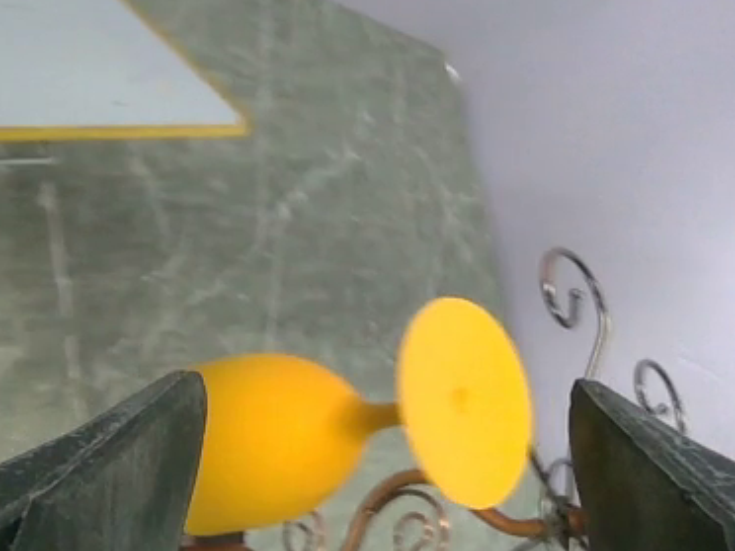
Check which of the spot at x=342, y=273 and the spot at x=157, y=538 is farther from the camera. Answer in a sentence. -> Measured from the camera, the farther of the spot at x=342, y=273 and the spot at x=157, y=538 is the spot at x=342, y=273.
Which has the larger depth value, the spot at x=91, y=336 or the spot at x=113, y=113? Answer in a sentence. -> Between the spot at x=91, y=336 and the spot at x=113, y=113, the object deeper in the scene is the spot at x=91, y=336.
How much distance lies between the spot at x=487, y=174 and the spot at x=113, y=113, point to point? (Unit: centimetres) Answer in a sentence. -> The distance separating the spot at x=487, y=174 and the spot at x=113, y=113 is roughly 69.6 cm.
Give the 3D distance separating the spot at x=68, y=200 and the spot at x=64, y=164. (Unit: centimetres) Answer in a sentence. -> The estimated distance from the spot at x=64, y=164 to the spot at x=68, y=200 is 2.8 cm.
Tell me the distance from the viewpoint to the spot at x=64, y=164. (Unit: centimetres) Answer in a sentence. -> The range from the camera to the spot at x=64, y=164 is 57.2 cm.
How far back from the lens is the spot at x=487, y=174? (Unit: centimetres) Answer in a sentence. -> Seen from the camera, the spot at x=487, y=174 lies at a depth of 107.3 cm.
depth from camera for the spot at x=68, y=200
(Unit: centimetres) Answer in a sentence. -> The camera is separated from the spot at x=68, y=200 by 56.6 cm.
